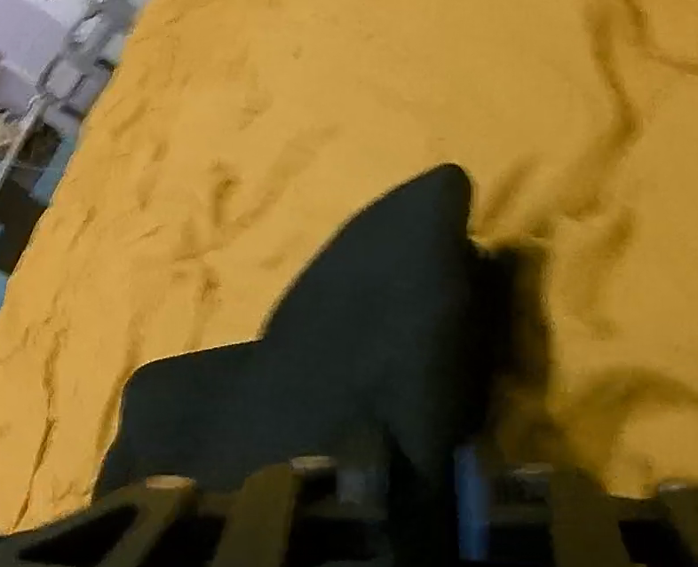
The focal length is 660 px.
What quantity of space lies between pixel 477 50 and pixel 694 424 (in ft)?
0.767

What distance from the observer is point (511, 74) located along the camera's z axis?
279mm

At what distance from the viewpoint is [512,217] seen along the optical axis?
0.773 feet

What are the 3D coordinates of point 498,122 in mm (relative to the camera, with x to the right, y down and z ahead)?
(62, -68, 271)

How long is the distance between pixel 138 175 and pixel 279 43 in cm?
32.0

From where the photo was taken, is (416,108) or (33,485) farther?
(33,485)

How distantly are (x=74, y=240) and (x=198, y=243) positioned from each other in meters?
0.549

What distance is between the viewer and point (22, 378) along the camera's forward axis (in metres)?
0.835

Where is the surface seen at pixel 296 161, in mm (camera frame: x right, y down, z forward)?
(-36, -81, 439)

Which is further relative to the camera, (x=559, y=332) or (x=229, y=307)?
(x=229, y=307)

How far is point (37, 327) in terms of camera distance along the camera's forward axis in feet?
2.986

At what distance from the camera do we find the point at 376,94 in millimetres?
381

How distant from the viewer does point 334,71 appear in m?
0.461

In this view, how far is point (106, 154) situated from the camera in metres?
1.120

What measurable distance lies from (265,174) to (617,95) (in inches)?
11.88

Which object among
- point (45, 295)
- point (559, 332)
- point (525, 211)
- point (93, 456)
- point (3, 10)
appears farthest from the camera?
point (3, 10)

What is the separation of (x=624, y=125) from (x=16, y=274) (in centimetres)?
111.0

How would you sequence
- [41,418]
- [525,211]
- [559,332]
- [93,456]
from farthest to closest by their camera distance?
[41,418] → [93,456] → [525,211] → [559,332]

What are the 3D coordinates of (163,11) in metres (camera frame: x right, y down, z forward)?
(-0.400, -0.566, 1.282)

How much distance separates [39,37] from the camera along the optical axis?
212.4 centimetres

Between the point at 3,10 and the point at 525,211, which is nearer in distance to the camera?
the point at 525,211

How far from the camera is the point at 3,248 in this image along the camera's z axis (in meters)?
2.379

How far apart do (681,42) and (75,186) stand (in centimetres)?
111.4
